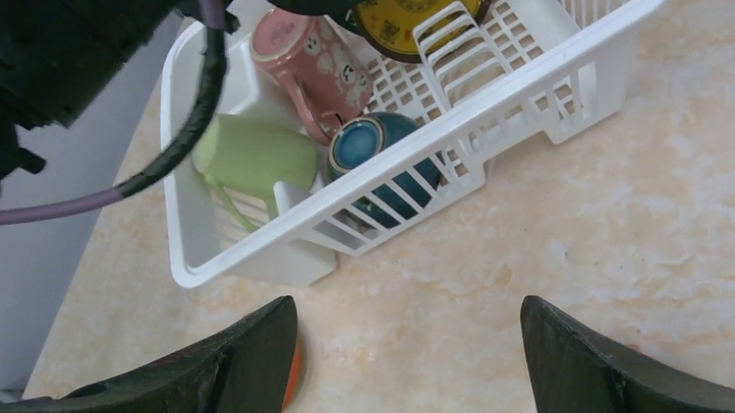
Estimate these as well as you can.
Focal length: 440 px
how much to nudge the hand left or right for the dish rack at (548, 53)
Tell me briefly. Roughly 86 mm to the right.
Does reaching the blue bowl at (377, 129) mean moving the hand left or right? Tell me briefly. Pretty sure it's left.
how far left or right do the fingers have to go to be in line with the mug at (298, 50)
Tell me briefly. From here, 114 mm to the left.
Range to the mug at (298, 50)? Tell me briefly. Approximately 425 mm.
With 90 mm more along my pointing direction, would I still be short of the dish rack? Yes.
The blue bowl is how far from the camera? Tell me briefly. Depth: 412 mm.
